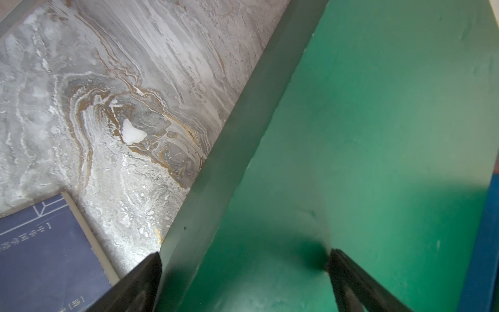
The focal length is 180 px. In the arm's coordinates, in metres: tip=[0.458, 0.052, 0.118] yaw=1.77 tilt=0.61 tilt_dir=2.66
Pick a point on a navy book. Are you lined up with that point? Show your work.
Navy book: pixel (58, 273)
Going straight down, the gripper lands at: (245, 258)
Gap right in the image ≈ -0.118 m
Gap up in the image ≈ -0.032 m
Image right, in the arm's axes = (cos(yaw), sin(yaw)) = (cos(1.77), sin(1.77)) = (-0.198, 0.980)
Image up, in the arm's axes = (-sin(yaw), cos(yaw)) = (-0.980, -0.198)
Move = gap right × image right + gap up × image up = -0.118 × (-0.198, 0.980) + (-0.032) × (-0.980, -0.198) = (0.055, -0.109) m
Goal = tip + move = (0.458, 0.052) + (0.055, -0.109) = (0.513, -0.057) m
Distance to move = √(0.055² + (-0.109)²) = 0.122 m
Lined up (within 0.02 m)? 0.122 ≥ 0.02, so no
